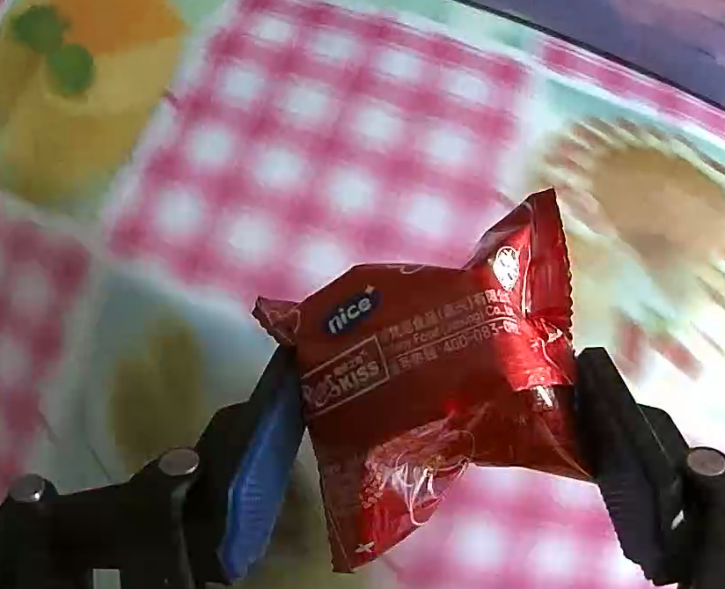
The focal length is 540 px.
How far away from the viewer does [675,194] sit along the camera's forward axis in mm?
173

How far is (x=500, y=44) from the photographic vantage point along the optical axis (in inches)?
7.22

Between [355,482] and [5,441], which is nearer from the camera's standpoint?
[355,482]

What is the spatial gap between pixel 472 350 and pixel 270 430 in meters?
0.037

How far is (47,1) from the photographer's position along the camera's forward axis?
0.602 feet

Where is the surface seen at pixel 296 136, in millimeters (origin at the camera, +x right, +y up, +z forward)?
(-22, 52, 173)

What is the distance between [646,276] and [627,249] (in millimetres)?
11

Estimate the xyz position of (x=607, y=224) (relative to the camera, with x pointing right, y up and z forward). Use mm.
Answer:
(83, 22, 169)

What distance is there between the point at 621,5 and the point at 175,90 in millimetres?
170

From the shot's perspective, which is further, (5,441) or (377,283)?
(5,441)

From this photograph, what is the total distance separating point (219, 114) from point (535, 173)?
110 mm

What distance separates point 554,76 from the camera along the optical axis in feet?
0.595

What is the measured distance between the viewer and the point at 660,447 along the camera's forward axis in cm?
7.3

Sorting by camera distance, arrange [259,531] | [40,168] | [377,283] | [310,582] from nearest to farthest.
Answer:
1. [259,531]
2. [377,283]
3. [310,582]
4. [40,168]

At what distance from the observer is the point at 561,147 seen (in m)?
0.175

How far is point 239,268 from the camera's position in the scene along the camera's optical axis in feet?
0.535

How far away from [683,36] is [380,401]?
0.181 meters

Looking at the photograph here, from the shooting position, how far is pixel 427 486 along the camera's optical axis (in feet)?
0.319

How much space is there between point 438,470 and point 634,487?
35mm

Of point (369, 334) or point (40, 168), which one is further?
point (40, 168)

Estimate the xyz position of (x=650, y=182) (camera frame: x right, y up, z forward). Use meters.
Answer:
(0.104, 0.039, 0.173)

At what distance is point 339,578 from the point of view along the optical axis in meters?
0.146

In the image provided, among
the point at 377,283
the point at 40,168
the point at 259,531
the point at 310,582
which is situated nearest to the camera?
the point at 259,531
